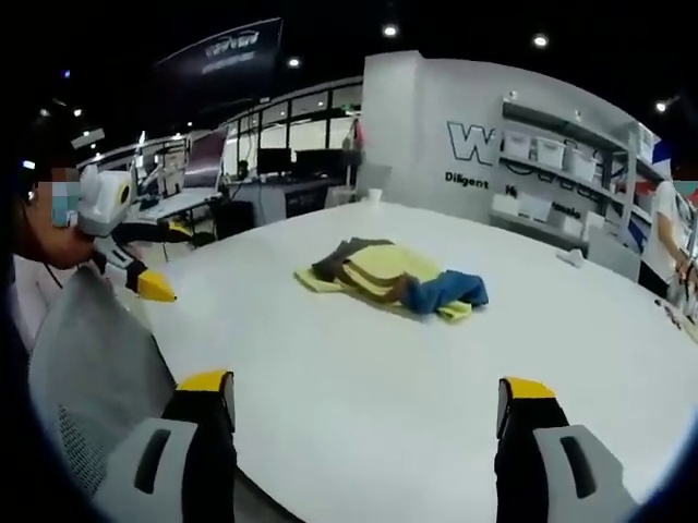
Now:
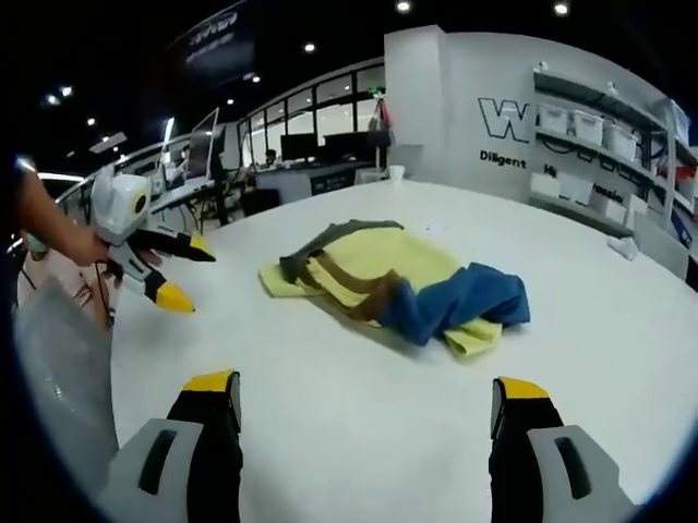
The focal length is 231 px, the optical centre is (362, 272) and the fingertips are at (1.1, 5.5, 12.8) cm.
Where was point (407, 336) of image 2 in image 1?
[418, 309]
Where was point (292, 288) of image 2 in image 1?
[331, 285]
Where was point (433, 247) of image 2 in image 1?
[422, 258]
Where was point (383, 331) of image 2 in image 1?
[399, 308]
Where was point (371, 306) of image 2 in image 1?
[394, 294]
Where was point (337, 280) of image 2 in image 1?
[366, 279]
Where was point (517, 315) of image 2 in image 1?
[479, 298]
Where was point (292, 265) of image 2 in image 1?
[328, 269]
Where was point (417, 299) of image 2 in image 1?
[423, 289]
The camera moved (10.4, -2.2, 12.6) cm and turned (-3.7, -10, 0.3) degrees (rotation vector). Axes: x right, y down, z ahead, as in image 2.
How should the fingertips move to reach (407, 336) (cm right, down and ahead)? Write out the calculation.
In image 1: (418, 309)
Lens distortion: small
With the camera's turn undone = (418, 309) rotated by (3.7, 10, -0.3) degrees = (463, 295)
Shift in x = 463 − 407 = 56 px
Pixels from centre = 463 − 362 = 101 px
Depth = (focal length × move right − pixels from centre × move ahead) ÷ shift = (231 × 10.4 − 101 × 12.6) ÷ 56 = (2402.4 − 1272.6) ÷ 56 = 1129.8 ÷ 56 = 20.2 cm
Right of the camera ≈ 4.1 cm
Down from the camera ≈ 5.8 cm
From the fingertips = (right, down, depth) − fingertips = (4.1, 5.8, 20.2) − (1.1, 5.5, 12.8) = (3.0, 0.3, 7.4) cm
Between the fingers? no
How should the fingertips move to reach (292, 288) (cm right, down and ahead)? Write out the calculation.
In image 1: (331, 285)
Lens distortion: small
With the camera's turn undone = (331, 285) rotated by (3.7, 10, -0.3) degrees = (372, 270)
Shift in x = 372 − 292 = 80 px
Pixels from centre = 372 − 362 = 10 px
Depth = (focal length × move right − pixels from centre × move ahead) ÷ shift = (231 × 10.4 − 10 × 12.6) ÷ 80 = (2402.4 − 126) ÷ 80 = 2276.4 ÷ 80 = 28.5 cm
Right of the camera ≈ -8.8 cm
Down from the camera ≈ 2.0 cm
From the fingertips = (right, down, depth) − fingertips = (-8.8, 2.0, 28.5) − (1.1, 5.5, 12.8) = (-9.9, -3.5, 15.7) cm
Between the fingers? no
